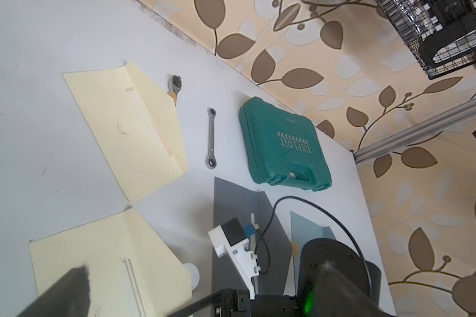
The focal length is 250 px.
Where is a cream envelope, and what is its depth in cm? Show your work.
Location: (130, 114)
Endpoints: (108, 69), (167, 183)
Size in pixels = sqrt((167 - 108)^2 + (183 - 69)^2) = 128 px
Real size ≈ 21.8 cm
Depth = focal length * real size / size in pixels = 250 * 21.8 / 128 = 42.6 cm
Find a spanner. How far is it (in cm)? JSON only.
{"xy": [210, 162], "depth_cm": 48.5}
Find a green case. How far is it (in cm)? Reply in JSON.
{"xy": [283, 151], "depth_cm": 55.3}
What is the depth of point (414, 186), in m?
0.773
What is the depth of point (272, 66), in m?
0.699
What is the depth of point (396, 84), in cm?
70.3
